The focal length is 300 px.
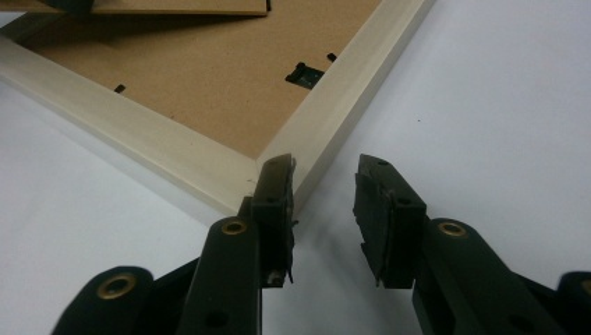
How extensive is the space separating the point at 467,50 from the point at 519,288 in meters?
0.168

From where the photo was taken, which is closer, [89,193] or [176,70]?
[89,193]

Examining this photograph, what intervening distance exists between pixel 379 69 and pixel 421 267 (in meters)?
0.115

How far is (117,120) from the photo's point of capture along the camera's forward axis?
15.5 centimetres

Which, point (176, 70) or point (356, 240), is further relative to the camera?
point (176, 70)

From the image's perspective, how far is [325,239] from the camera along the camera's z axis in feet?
0.413

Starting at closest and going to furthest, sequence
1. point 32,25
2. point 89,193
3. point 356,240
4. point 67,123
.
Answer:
1. point 356,240
2. point 89,193
3. point 67,123
4. point 32,25

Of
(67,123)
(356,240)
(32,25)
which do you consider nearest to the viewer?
(356,240)

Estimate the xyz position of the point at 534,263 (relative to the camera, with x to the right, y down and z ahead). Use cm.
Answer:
(8.9, 3.6, 11.2)

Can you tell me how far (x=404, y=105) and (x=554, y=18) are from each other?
118 millimetres

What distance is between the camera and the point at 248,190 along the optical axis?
11.1cm

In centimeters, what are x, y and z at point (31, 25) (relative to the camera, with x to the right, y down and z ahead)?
(-20.4, -10.9, 23.4)

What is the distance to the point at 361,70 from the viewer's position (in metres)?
0.153

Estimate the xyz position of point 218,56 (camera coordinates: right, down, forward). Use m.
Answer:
(-0.048, -0.069, 0.188)

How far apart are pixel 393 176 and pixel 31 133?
210 mm

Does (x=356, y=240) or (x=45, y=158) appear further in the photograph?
(x=45, y=158)

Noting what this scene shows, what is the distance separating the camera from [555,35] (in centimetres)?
17.6

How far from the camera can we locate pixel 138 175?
0.502ft

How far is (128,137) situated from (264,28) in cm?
11.0

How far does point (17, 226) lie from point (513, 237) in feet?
0.730

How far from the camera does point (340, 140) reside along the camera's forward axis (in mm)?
136

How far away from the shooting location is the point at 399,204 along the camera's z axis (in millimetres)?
70

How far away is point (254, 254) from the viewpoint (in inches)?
2.44
